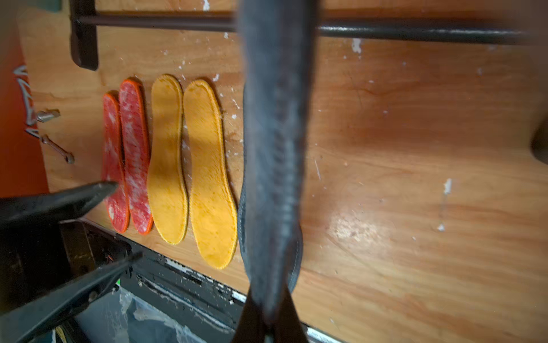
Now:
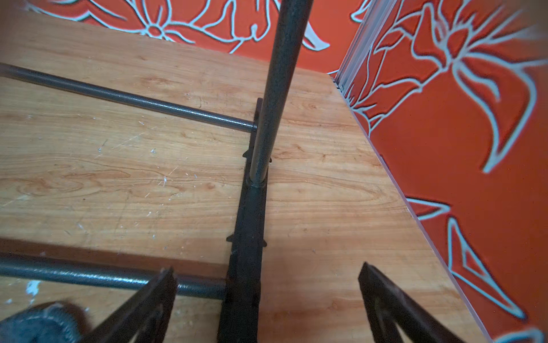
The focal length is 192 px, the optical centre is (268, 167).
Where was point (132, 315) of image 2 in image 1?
on the gripper
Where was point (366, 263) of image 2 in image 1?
moved
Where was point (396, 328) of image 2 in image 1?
on the gripper
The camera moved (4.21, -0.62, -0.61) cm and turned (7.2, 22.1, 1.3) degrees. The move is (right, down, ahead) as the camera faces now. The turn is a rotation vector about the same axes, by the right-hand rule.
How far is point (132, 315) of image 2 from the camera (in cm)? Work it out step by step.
Same point in image 1: it moves with the camera, so can't triangulate
Depth ≈ 6.7 cm
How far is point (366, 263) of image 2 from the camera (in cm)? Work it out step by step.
Same point in image 1: it moved, so can't triangulate
Depth ≈ 9.8 cm
